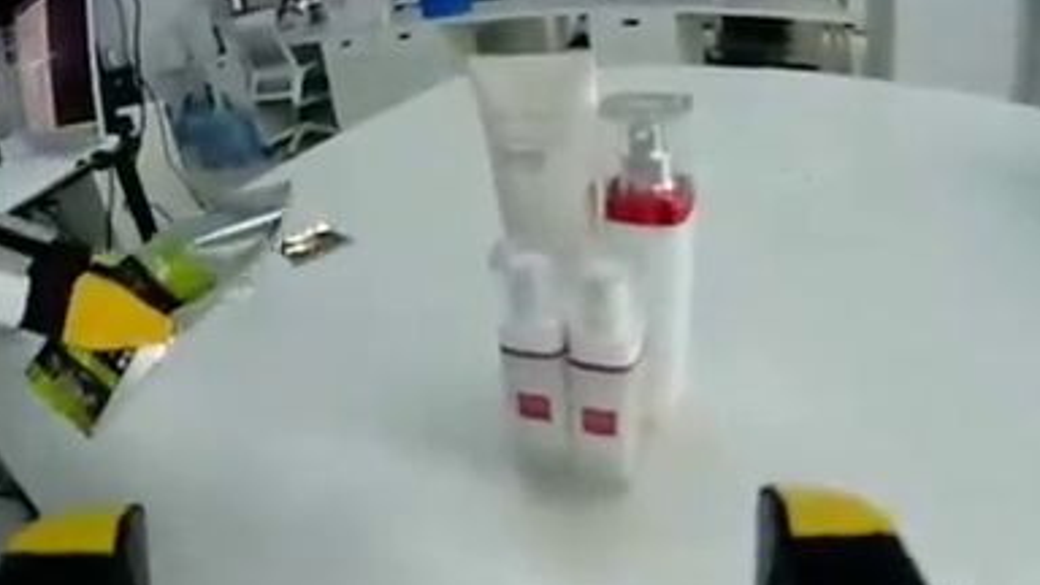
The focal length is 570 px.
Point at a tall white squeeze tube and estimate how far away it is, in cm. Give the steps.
Position in the image: (537, 98)
Edge pixels: (494, 165), (594, 158)
Size in pixels = sqrt((594 - 494)^2 + (165 - 158)^2) = 100 px
Actual size: about 4.6 cm
Depth = focal length * actual size / size in pixels = 570 * 4.6 / 100 = 26.2 cm
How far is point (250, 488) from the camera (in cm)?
28.1
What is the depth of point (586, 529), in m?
0.23
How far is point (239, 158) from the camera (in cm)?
349.6
